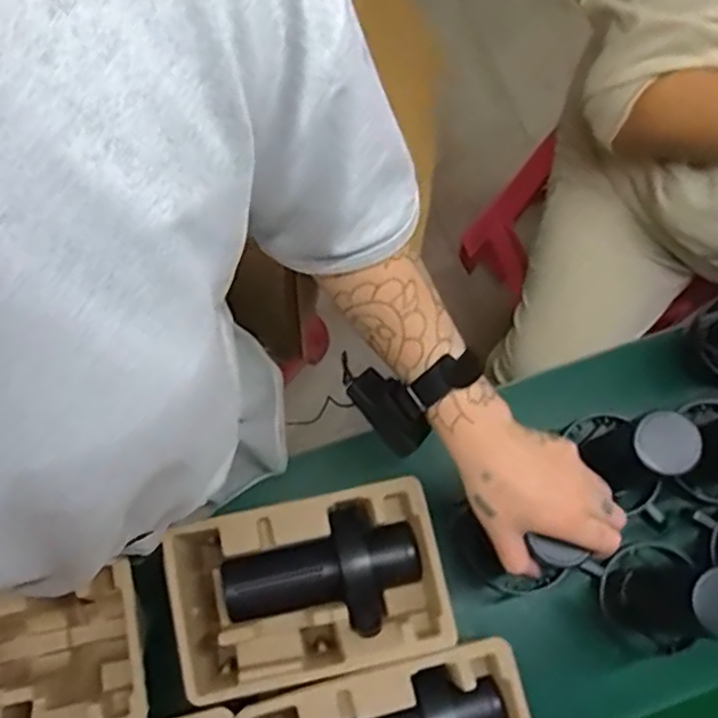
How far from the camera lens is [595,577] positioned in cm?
58.6

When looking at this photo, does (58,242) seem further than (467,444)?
No

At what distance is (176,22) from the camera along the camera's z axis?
18.7 centimetres

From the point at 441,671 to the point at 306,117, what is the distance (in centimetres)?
44.5

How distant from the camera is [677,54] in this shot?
2.291 ft

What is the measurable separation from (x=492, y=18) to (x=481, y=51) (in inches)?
3.88

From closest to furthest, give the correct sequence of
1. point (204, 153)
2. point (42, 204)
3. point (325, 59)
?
point (42, 204) → point (204, 153) → point (325, 59)

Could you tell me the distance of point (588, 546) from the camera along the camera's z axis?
47.9 centimetres

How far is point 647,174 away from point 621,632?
1.771ft

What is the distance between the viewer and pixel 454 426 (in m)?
0.464

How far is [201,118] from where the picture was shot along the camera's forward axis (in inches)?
8.28

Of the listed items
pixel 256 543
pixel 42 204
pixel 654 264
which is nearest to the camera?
pixel 42 204

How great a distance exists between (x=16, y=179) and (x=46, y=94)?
2.3 centimetres

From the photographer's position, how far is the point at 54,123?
0.172 meters

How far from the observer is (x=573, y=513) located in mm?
474

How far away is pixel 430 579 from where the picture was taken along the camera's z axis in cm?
55.3

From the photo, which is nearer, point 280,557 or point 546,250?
point 280,557

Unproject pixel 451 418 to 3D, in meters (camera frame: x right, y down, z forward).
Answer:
(0.065, 0.043, 0.464)

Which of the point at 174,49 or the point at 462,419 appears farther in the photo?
the point at 462,419

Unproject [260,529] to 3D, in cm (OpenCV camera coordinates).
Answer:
(-8.4, 14.6, 53.9)

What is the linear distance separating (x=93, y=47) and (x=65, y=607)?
54.6 cm

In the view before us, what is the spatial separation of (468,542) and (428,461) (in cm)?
9.6

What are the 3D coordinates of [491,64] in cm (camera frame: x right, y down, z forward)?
(33.8, -75.4, 176.6)
